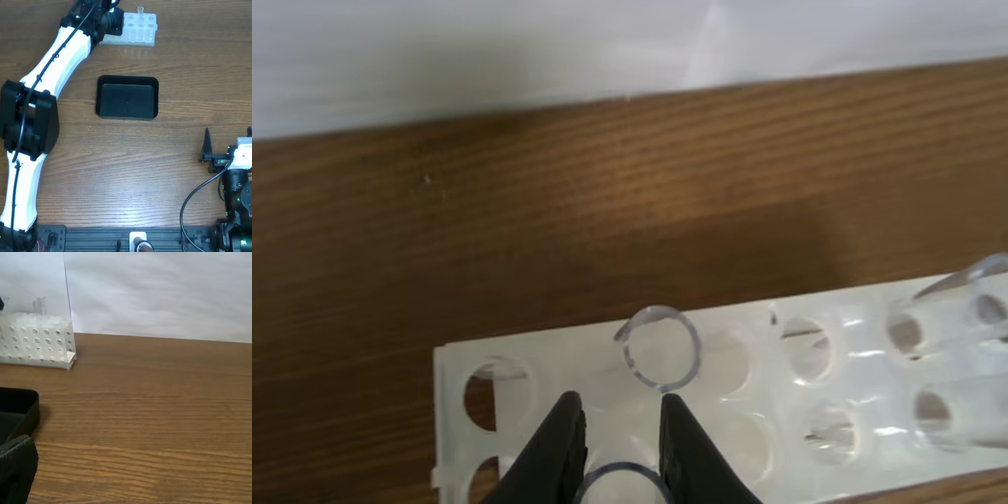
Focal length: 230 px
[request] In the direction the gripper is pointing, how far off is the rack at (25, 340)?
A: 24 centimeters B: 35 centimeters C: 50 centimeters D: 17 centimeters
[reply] B
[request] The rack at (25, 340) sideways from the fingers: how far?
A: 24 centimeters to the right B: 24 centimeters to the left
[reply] B
